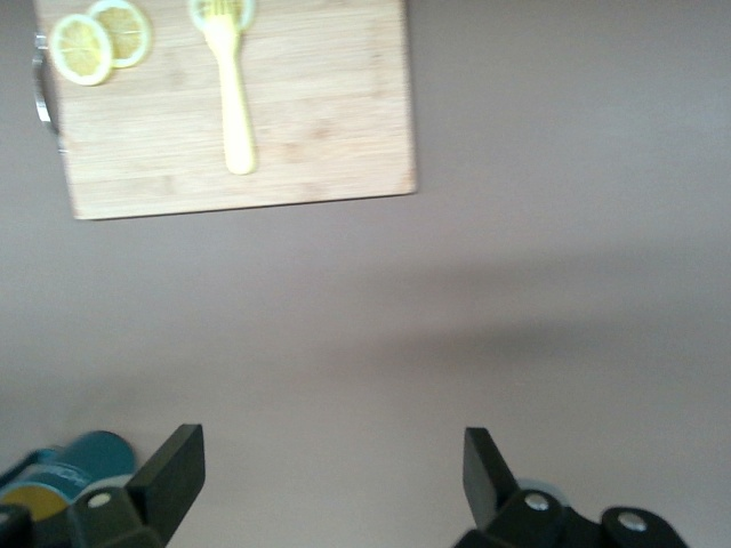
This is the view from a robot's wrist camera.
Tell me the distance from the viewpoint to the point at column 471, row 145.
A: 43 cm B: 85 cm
A
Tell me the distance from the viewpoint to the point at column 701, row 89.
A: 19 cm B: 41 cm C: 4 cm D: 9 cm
B
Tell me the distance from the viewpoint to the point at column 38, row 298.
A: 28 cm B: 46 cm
B
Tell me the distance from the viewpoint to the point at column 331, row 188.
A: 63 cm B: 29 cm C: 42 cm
C
